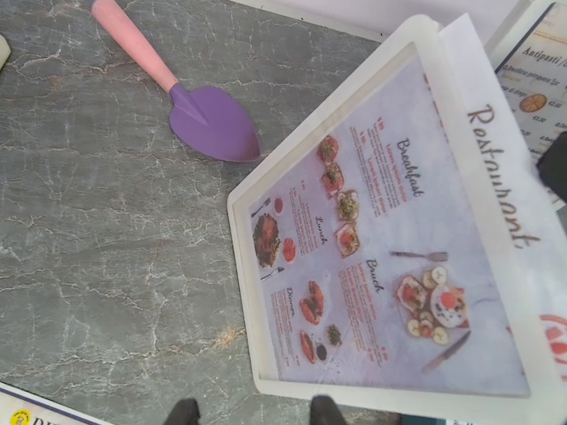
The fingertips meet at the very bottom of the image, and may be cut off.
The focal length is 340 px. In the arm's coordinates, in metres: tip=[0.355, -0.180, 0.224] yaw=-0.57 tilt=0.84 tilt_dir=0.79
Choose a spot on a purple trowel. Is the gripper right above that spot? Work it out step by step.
Purple trowel: pixel (209, 123)
Where the gripper would land: (190, 377)
Error right in the image ≈ 0.005 m
Error up in the image ≈ 0.227 m
Image right, in the arm's axes = (cos(yaw), sin(yaw)) = (cos(-0.57), sin(-0.57)) = (0.842, -0.540)
Image up, in the arm's axes = (-sin(yaw), cos(yaw)) = (0.540, 0.842)
Move = error right × image right + error up × image up = 0.005 × (0.842, -0.540) + 0.227 × (0.540, 0.842) = (0.127, 0.188) m
Target = tip + move = (0.355, -0.180) + (0.127, 0.188) = (0.482, 0.008) m
Distance to move = √(0.127² + 0.188²) = 0.227 m
Lined up (within 0.02 m)? 0.227 ≥ 0.02, so no
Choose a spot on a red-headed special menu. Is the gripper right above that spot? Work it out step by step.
Red-headed special menu: pixel (383, 262)
Where the gripper would land: (190, 377)
Error right in the image ≈ 0.084 m
Error up in the image ≈ 0.058 m
Image right, in the arm's axes = (cos(yaw), sin(yaw)) = (cos(-0.57), sin(-0.57)) = (0.842, -0.540)
Image up, in the arm's axes = (-sin(yaw), cos(yaw)) = (0.540, 0.842)
Move = error right × image right + error up × image up = 0.084 × (0.842, -0.540) + 0.058 × (0.540, 0.842) = (0.102, 0.003) m
Target = tip + move = (0.355, -0.180) + (0.102, 0.003) = (0.457, -0.177) m
Distance to move = √(0.102² + 0.003²) = 0.102 m
Lined up (within 0.02 m)? 0.102 ≥ 0.02, so no
